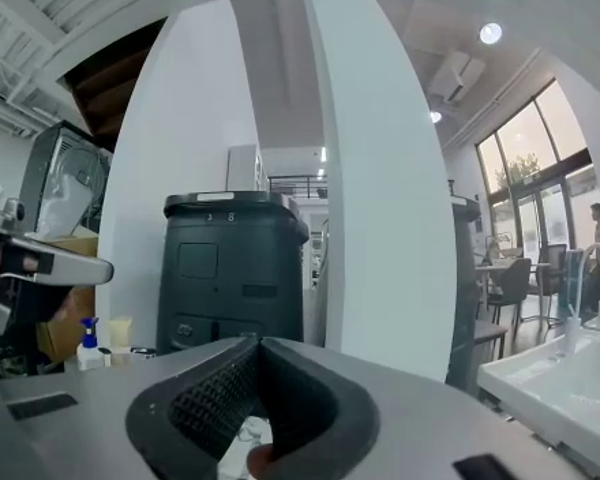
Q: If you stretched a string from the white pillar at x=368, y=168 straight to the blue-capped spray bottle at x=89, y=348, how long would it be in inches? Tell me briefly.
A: The white pillar at x=368, y=168 and the blue-capped spray bottle at x=89, y=348 are 24.5 in apart.
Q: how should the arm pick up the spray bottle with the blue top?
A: grip the body, keep it upright
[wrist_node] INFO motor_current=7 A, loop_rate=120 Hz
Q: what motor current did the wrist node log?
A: The wrist node logged a motor current of 7 A.
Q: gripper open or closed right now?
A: fingertips together, so looks closed
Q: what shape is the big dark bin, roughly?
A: boxy with rounded corners
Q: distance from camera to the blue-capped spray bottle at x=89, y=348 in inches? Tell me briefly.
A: From the viewpoint of this photo, the blue-capped spray bottle at x=89, y=348 is 9.4 in away.
